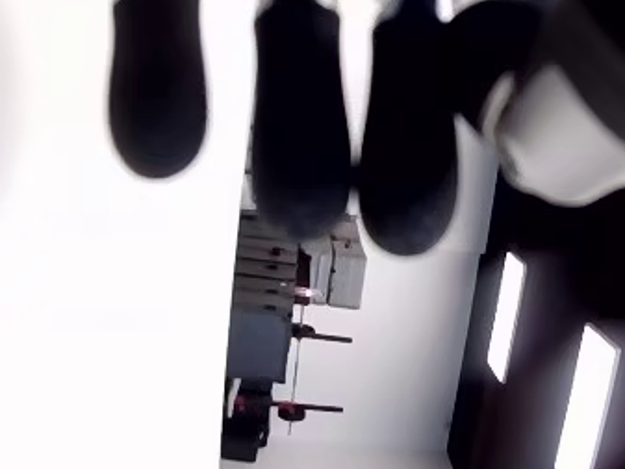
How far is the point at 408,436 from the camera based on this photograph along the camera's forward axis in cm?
432.5

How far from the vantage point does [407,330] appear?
4151 millimetres

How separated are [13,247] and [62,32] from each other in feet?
0.168

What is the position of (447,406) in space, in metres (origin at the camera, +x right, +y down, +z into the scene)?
(0.760, 0.998, 4.349)

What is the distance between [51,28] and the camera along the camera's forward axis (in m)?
0.165

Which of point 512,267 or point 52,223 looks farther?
point 512,267

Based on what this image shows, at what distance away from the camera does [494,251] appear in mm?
4167

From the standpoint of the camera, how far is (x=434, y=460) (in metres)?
4.344

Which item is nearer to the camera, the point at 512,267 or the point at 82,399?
the point at 82,399

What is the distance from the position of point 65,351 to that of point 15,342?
0.127ft

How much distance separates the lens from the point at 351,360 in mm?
4155

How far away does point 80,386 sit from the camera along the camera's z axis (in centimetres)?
22.5

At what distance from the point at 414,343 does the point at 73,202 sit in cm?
406.8

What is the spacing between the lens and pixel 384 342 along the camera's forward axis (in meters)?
4.150

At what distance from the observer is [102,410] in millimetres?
252

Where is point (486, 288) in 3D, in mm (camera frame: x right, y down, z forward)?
(946, 299, 4185)

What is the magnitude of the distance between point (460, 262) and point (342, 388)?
0.941m

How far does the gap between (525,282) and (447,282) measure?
42.0 cm

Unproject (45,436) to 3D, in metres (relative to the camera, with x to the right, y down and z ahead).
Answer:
(-0.074, 0.055, 0.195)

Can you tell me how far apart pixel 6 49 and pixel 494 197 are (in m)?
4.079
